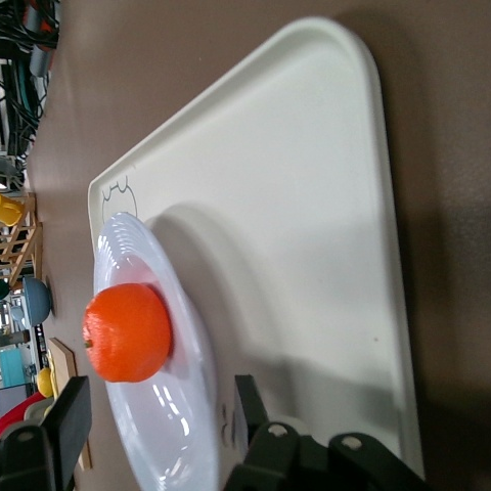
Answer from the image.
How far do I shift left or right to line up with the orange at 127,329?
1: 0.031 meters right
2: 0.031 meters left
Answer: 2
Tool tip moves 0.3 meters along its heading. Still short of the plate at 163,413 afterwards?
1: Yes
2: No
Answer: 2
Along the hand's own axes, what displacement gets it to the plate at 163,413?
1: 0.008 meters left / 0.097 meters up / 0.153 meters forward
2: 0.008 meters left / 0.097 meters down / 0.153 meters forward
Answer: 2
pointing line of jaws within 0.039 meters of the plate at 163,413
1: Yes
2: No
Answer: 2
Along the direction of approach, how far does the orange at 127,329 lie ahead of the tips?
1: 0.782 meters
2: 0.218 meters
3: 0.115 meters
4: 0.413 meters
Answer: 3
